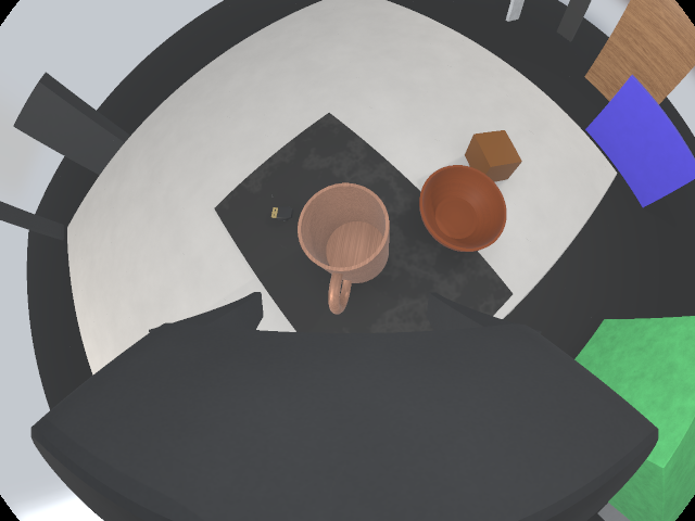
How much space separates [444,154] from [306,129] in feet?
0.680

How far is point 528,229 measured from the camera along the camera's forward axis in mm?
287

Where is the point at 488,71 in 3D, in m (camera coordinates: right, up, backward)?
(0.260, 0.350, -0.342)

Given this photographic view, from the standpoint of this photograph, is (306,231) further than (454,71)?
No

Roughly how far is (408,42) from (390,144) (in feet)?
0.910

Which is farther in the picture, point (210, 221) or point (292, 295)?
point (210, 221)

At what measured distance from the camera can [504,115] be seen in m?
0.322

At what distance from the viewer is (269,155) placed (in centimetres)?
36.5

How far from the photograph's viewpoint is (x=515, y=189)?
0.983ft

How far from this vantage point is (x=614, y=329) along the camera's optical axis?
2.444ft

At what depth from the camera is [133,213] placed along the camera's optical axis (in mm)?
403

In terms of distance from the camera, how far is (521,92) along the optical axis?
325mm

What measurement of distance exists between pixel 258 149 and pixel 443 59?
374mm

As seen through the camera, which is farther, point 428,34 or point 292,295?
point 428,34

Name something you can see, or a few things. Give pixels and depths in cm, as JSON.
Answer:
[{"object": "mug", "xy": [345, 237], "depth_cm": 31.5}, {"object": "block", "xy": [493, 154], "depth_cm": 26.2}, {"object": "bowl", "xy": [463, 208], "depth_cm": 30.0}]

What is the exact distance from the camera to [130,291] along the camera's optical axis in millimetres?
368

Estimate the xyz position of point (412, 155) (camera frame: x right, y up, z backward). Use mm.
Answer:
(88, 143, -330)

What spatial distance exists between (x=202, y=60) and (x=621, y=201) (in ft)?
11.734
